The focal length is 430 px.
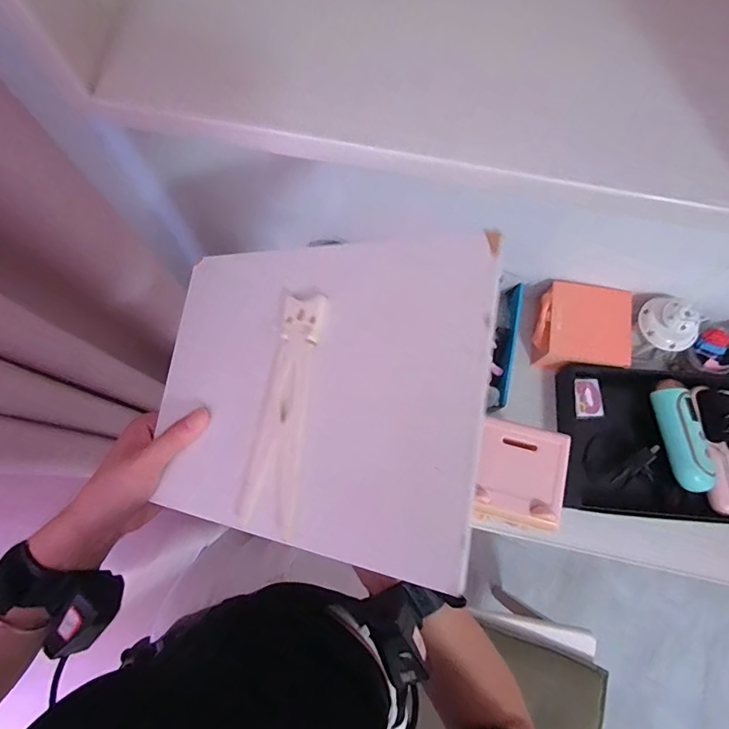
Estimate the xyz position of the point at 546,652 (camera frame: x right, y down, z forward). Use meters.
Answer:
(0.374, 0.596, 0.887)

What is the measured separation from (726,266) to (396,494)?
631mm

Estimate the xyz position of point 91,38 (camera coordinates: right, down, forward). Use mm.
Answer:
(-157, -186, 248)

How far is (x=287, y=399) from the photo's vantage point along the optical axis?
0.908 ft

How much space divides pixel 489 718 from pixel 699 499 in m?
0.528

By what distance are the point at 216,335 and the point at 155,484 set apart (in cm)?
11.8

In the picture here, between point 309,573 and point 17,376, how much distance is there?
0.342 meters

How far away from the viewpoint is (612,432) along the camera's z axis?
0.669 metres

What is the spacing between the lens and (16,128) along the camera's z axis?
34.2cm

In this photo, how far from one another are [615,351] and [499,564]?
87.9 cm

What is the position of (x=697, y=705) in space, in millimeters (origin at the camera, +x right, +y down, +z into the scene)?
(940, 966, 1226)

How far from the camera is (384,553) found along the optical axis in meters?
0.231

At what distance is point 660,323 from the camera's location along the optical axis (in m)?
0.653

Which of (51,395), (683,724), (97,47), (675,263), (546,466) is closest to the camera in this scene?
(97,47)

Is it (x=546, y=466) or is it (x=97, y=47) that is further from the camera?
(x=546, y=466)

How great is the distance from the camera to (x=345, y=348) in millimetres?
271

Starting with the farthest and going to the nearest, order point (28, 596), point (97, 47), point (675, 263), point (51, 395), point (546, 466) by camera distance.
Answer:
point (675, 263) > point (546, 466) > point (51, 395) > point (28, 596) > point (97, 47)

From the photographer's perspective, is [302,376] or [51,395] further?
[51,395]

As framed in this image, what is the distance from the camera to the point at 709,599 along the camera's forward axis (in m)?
1.298

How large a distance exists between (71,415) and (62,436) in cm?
2.2

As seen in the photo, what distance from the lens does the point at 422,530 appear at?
225 mm

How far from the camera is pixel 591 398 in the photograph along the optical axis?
0.686 meters

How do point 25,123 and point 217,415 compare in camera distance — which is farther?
point 25,123
